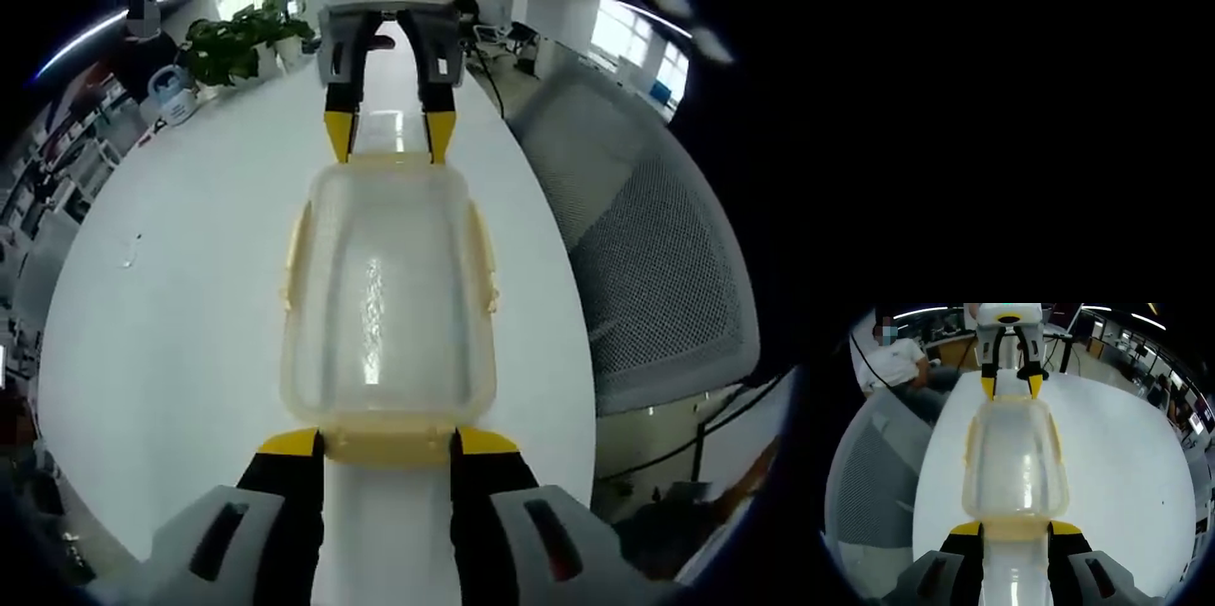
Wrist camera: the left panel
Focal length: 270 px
closest to cam between the point at (521, 205) and the yellow latch at (387, 444)?
yellow latch at (387, 444)
What's the camera's distance to the point at (186, 169)? Measure in cm.
33.0
Would the point at (213, 115) be farther from the viewpoint than the point at (185, 381)? True or false?
true
checking depth order, the point at (529, 368) or the point at (191, 255) nearer the camera?
point at (529, 368)
Does the point at (198, 167) sit beyond the 20 centimeters mark from the camera? True or false?
true
